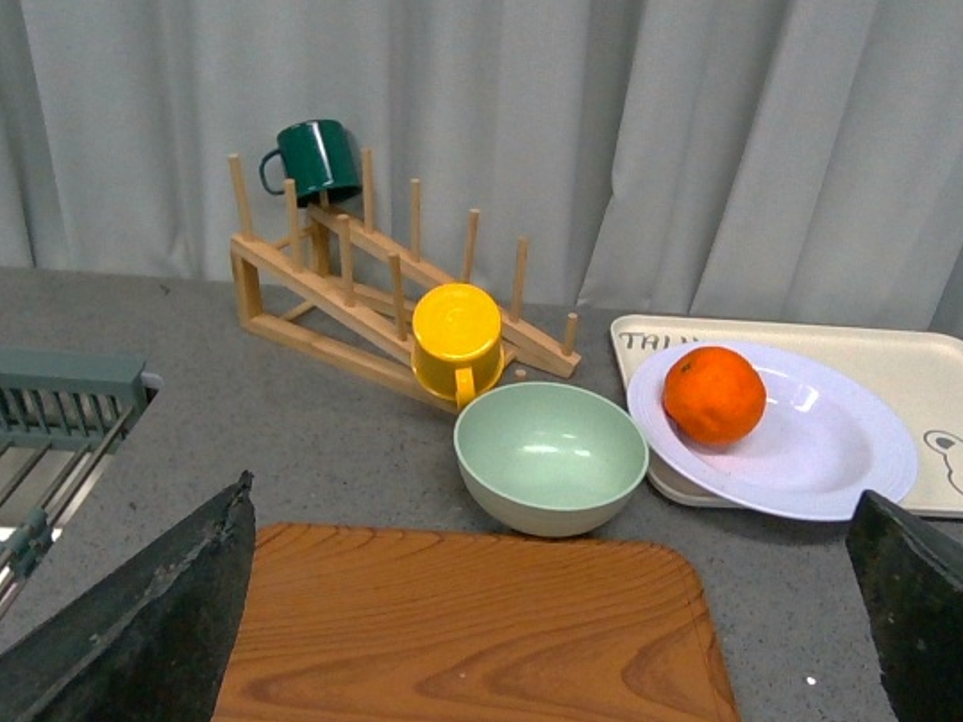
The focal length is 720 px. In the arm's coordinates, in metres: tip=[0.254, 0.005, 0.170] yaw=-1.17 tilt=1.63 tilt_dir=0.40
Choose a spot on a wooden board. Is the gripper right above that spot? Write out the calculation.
Wooden board: at (463, 674)
Where the gripper would land: below the picture
Offset right in the picture ≈ -0.010 m
Offset up in the picture ≈ 0.200 m
Picture right, in the arm's axes = (cos(yaw), sin(yaw)) = (cos(-1.17), sin(-1.17)) = (0.390, -0.921)
Picture up, in the arm's axes = (-sin(yaw), cos(yaw)) = (0.921, 0.390)
Move = offset right * picture right + offset up * picture up = -0.010 * (0.390, -0.921) + 0.200 * (0.921, 0.390) = (0.180, 0.087) m
Goal = tip + move = (0.254, 0.005) + (0.180, 0.087) = (0.434, 0.092) m
Length of the move = sqrt(0.180^2 + 0.087^2) = 0.200 m
Lined up (within 0.02 m)? 0.200 >= 0.02, so no
